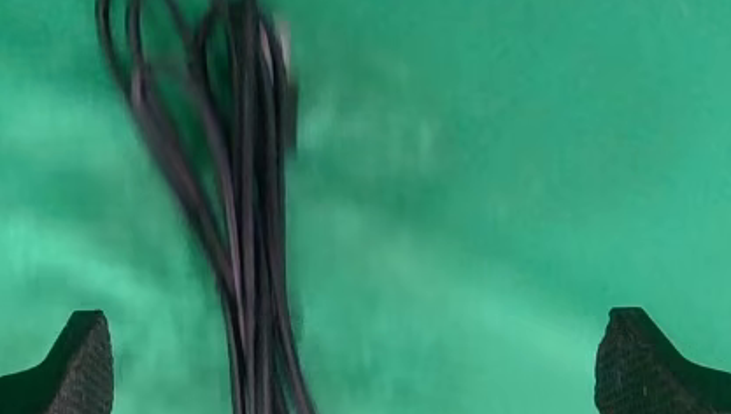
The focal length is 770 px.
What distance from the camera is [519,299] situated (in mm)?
219

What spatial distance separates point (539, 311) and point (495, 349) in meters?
0.017

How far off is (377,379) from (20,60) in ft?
0.401

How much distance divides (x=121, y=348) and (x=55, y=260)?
28 mm

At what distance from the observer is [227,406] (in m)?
0.203

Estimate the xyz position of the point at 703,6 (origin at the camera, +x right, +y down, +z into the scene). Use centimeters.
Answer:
(8.8, -5.1, 21.2)

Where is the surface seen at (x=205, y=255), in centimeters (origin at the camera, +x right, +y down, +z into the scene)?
(-4.1, 1.2, 19.2)

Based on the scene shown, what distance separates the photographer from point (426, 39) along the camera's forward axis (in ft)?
0.637

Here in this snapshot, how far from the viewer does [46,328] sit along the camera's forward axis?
0.186 meters

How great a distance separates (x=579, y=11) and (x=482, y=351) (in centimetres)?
9.4

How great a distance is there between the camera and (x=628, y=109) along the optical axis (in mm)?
214

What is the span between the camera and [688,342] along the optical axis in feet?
0.780

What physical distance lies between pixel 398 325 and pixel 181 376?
6.1 cm

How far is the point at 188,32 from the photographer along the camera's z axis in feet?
0.586

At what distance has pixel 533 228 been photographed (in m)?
0.215

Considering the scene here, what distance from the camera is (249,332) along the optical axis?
0.641ft

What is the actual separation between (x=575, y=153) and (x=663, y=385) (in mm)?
98

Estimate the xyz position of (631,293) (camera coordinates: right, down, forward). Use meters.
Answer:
(0.078, 0.026, 0.228)
